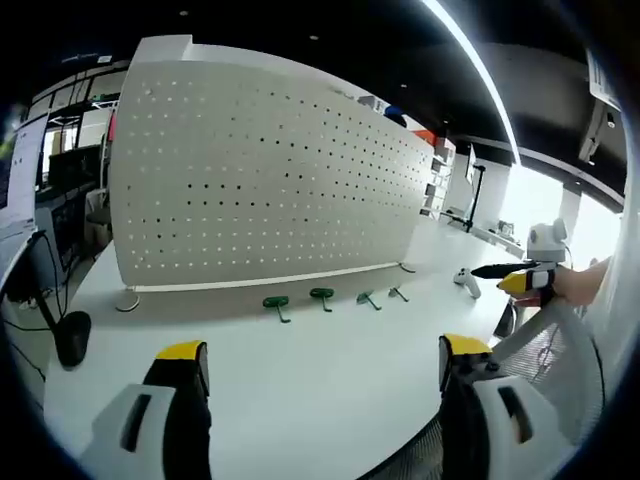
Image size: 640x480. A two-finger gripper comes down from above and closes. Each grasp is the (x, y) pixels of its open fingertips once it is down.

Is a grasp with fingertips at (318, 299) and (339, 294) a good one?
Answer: No

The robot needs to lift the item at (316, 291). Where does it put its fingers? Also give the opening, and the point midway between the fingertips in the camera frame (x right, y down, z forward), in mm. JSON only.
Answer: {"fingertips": [[306, 293], [335, 298]], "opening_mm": 54, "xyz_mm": [-3, 96, 385]}

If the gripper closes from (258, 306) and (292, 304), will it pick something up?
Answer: Yes

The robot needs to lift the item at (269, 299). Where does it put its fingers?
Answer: [[256, 304], [293, 304]]

